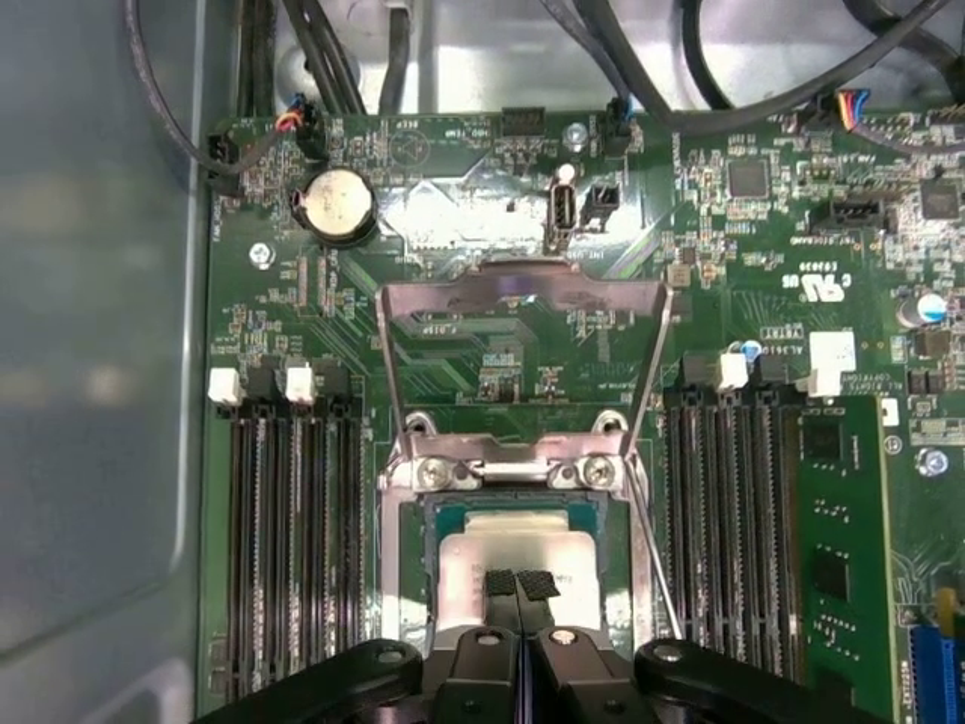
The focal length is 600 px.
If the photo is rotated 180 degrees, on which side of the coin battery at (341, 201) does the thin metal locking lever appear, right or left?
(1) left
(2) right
1

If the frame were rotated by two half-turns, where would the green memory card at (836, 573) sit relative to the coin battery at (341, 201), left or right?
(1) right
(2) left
1

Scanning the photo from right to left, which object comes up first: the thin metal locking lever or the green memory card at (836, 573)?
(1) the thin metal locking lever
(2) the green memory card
2

